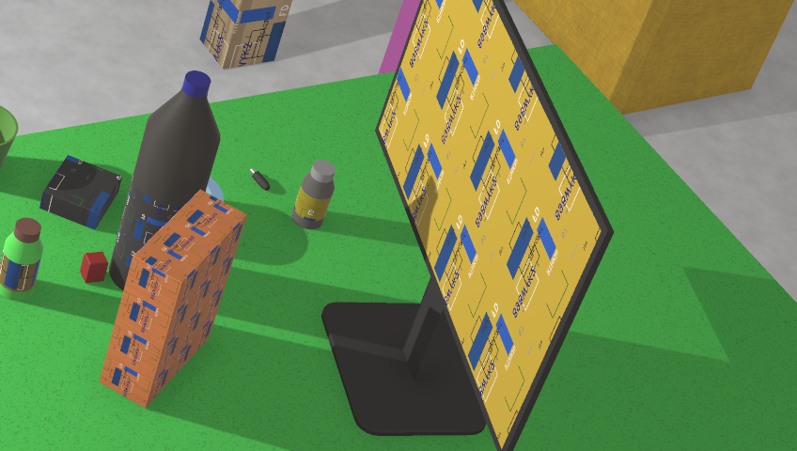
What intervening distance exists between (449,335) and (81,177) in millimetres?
516

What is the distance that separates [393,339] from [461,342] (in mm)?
217

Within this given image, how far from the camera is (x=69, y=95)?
418.3cm

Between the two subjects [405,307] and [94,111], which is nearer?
[405,307]

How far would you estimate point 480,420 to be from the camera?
2.55m

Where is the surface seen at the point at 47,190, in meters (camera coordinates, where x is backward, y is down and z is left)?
(-2.611, -0.044, 0.437)

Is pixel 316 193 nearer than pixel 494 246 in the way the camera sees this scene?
No

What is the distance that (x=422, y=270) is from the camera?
274.3 cm

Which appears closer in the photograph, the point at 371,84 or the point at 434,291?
the point at 434,291

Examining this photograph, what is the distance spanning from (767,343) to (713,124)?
1971mm

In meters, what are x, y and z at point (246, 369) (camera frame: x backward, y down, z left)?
(-2.515, 0.173, 0.182)

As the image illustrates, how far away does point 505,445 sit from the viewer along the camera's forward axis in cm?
229.4

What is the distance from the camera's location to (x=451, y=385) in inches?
101.53

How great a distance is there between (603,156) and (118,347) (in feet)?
3.07

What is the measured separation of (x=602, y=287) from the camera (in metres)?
2.82

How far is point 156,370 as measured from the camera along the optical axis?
2381 millimetres

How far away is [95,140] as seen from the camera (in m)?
2.75
